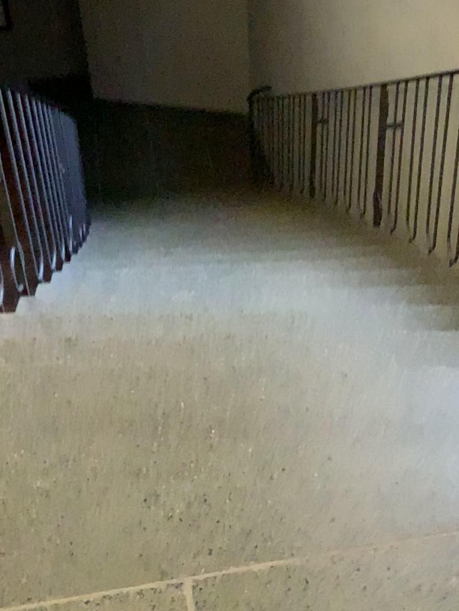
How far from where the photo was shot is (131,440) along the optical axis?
1.98 metres

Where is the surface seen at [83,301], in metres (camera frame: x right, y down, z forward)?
(-0.45, -0.01, 2.88)

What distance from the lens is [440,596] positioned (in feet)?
5.46

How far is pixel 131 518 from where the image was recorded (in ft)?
5.98

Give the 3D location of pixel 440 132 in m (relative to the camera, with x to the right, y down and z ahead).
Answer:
(0.88, -0.72, 3.78)

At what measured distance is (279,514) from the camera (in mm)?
1812

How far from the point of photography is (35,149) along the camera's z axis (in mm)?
3572

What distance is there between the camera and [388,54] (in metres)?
4.52

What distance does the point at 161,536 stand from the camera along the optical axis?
1.79m

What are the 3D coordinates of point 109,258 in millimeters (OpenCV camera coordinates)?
(-462, -183, 3598)

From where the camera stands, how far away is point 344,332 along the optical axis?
254 cm

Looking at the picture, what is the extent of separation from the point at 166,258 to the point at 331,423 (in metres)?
1.74

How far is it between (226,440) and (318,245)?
6.92ft

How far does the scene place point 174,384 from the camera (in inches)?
86.6
